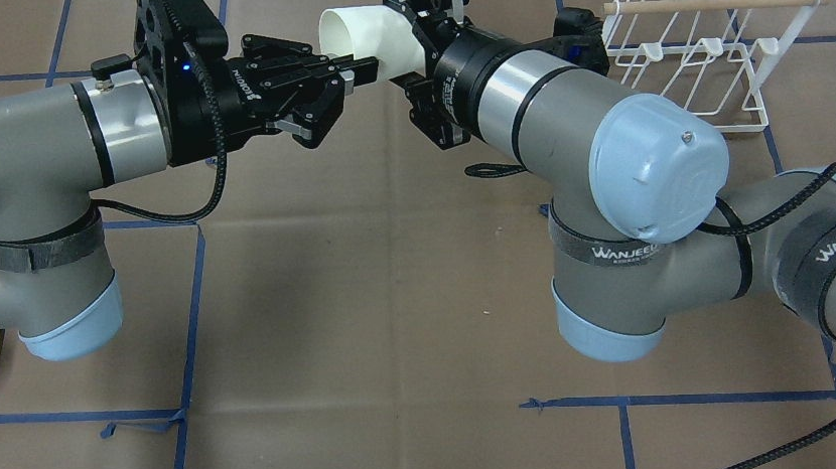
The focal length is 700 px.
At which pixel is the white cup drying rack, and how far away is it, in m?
(747, 79), 0.926 m
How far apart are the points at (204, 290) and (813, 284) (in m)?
0.647
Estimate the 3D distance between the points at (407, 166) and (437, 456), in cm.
35.9
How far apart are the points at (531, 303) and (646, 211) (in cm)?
45.9
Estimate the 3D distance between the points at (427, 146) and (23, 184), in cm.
55.8
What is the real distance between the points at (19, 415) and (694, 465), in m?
0.744
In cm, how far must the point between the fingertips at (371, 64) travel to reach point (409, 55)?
3.3
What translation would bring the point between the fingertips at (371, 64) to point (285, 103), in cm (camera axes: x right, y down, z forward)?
-6.3, 4.3, -6.2
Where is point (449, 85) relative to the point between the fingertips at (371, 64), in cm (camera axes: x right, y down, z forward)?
5.8, 3.2, -7.8
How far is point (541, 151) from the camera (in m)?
0.435
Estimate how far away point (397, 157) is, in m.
0.916
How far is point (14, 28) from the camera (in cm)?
104.5
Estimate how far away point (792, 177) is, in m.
0.484
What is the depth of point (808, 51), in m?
0.949
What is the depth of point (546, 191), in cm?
88.9
